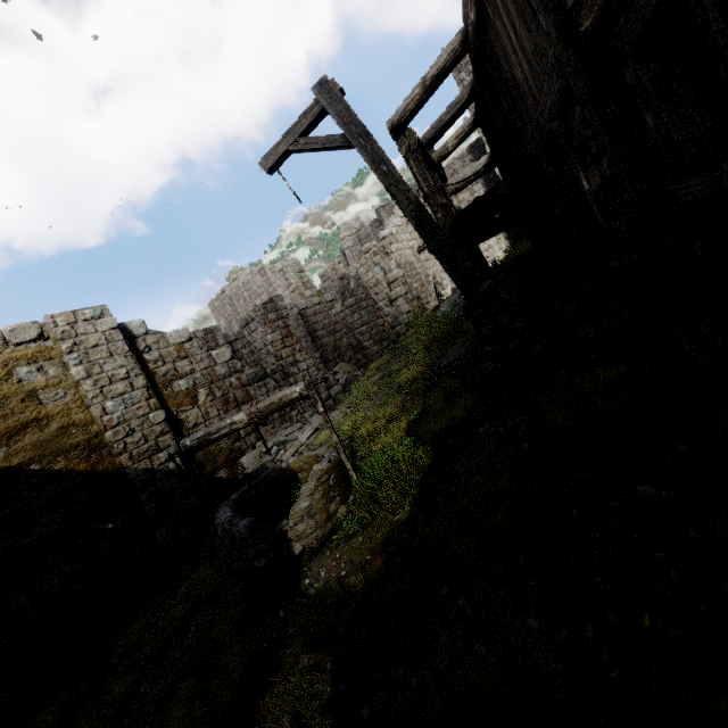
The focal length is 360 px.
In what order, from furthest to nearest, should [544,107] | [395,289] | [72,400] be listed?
[395,289] > [72,400] > [544,107]

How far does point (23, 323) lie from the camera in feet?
27.3

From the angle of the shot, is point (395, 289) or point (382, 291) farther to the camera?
point (382, 291)

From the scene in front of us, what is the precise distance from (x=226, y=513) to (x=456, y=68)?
77.5 ft

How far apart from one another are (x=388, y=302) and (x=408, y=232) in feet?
14.1

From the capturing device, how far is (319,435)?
980cm

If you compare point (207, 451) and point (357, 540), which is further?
point (207, 451)

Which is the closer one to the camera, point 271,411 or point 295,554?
point 295,554

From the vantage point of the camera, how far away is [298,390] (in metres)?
5.43

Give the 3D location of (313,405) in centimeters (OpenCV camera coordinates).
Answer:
(-178, 146, 1283)

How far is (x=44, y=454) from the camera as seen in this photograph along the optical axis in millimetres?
7941

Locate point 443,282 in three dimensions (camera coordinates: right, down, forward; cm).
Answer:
(494, -508, 2275)

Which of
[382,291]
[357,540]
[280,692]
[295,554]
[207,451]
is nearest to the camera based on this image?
[280,692]

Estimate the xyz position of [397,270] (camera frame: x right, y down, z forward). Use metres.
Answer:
(1.79, -5.01, 19.44)

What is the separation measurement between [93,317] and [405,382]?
788cm

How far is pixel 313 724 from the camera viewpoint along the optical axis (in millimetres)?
2184

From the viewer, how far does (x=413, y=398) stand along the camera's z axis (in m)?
7.47

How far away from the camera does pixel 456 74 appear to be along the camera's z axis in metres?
19.3

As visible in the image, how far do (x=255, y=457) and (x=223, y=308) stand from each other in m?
24.9

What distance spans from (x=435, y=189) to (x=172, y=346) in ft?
27.0

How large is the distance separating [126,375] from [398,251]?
15.0m

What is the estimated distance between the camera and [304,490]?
15.6ft

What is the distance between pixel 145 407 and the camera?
364 inches
